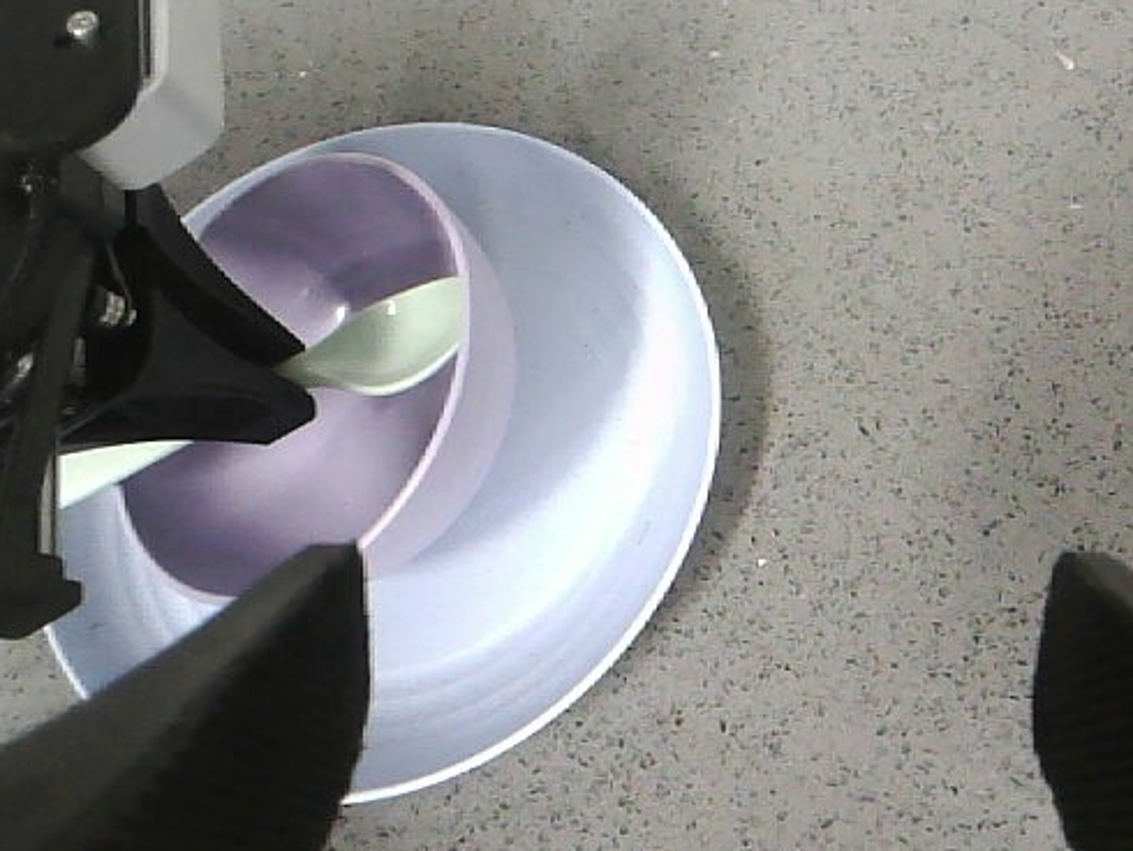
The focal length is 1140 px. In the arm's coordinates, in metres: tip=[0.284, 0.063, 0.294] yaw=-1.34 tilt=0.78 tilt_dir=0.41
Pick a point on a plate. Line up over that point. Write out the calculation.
Plate: at (516, 611)
Where the gripper would land: (834, 756)
Error right in the image ≈ -0.094 m
Error up in the image ≈ 0.040 m
Image right, in the arm's axes = (cos(yaw), sin(yaw)) = (cos(-1.34), sin(-1.34)) = (0.229, -0.973)
Image up, in the arm's axes = (-sin(yaw), cos(yaw)) = (0.973, 0.229)
Move = error right · image right + error up · image up = -0.094 · (0.229, -0.973) + 0.040 · (0.973, 0.229) = (0.017, 0.101) m
Target = tip + move = (0.284, 0.063) + (0.017, 0.101) = (0.301, 0.164) m
Length of the move = √(0.017² + 0.101²) = 0.102 m
Already lined up (within 0.02 m)? 0.102 ≥ 0.02, so no
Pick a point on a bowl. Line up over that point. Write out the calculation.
Bowl: at (331, 232)
Where the gripper would land: (834, 756)
Error right in the image ≈ -0.160 m
Error up in the image ≈ 0.162 m
Image right, in the arm's axes = (cos(yaw), sin(yaw)) = (cos(-1.34), sin(-1.34)) = (0.229, -0.973)
Image up, in the arm's axes = (-sin(yaw), cos(yaw)) = (0.973, 0.229)
Move = error right · image right + error up · image up = -0.160 · (0.229, -0.973) + 0.162 · (0.973, 0.229) = (0.121, 0.193) m
Target = tip + move = (0.284, 0.063) + (0.121, 0.193) = (0.405, 0.256) m
Length of the move = √(0.121² + 0.193²) = 0.228 m
Already lined up (within 0.02 m)? 0.228 ≥ 0.02, so no
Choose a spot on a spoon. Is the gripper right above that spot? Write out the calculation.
Spoon: at (394, 345)
Where the gripper would land: (834, 756)
Error right in the image ≈ -0.127 m
Error up in the image ≈ 0.114 m
Image right, in the arm's axes = (cos(yaw), sin(yaw)) = (cos(-1.34), sin(-1.34)) = (0.229, -0.973)
Image up, in the arm's axes = (-sin(yaw), cos(yaw)) = (0.973, 0.229)
Move = error right · image right + error up · image up = -0.127 · (0.229, -0.973) + 0.114 · (0.973, 0.229) = (0.082, 0.150) m
Target = tip + move = (0.284, 0.063) + (0.082, 0.150) = (0.366, 0.213) m
Length of the move = √(0.082² + 0.150²) = 0.171 m
Lined up (within 0.02 m)? 0.171 ≥ 0.02, so no
